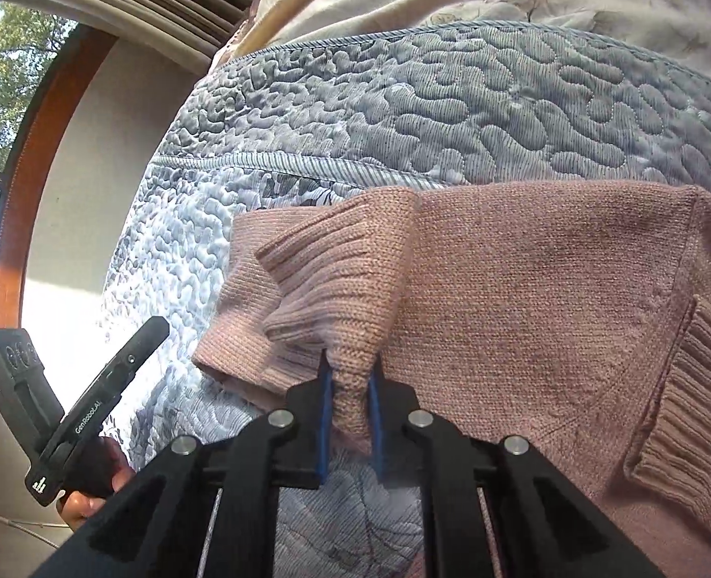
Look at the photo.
Tell me how far into the scene the surface at <342, 541> sits, measured from the camera. Report lengths in meters. Somewhere near 0.149 metres.
Tell me how far into the scene the surface at <130, 451> sits, measured from the camera. Report lengths in meters. Somewhere near 0.306 metres.
Tell me how far into the scene the surface at <416, 124> sits, measured from the camera. Report lengths in meters. Somewhere near 0.174 metres.
Tell me how far into the scene the surface at <245, 133> sits, measured from the camera. Report lengths in meters. Somewhere near 0.300 metres.
Tell me how far into the scene the surface at <559, 353> sits, measured from the camera. Report lengths in meters. Somewhere near 0.119 metres.
Tell me how far into the scene the surface at <263, 407> sits, measured from the camera. Report lengths in meters. Somewhere near 0.190 metres.
Give me the range from the camera to the surface at <560, 54>. Report lengths in meters. Close to 0.126 metres.
Not the pixel distance, the real one: how far is the surface at <559, 353> from the surface at <263, 407>, in meters? I'd say 0.176 metres.
